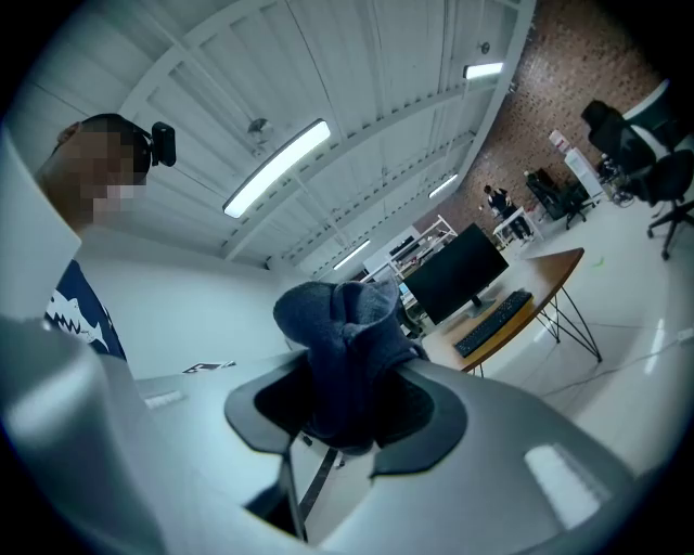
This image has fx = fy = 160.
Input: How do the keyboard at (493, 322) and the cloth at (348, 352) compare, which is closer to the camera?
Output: The cloth
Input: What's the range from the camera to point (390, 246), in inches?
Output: 175.7 in
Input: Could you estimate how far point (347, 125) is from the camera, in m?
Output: 1.590 m
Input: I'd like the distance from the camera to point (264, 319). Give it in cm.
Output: 194.4 cm
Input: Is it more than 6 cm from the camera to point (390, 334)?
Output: Yes
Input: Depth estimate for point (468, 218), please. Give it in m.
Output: 4.290 m
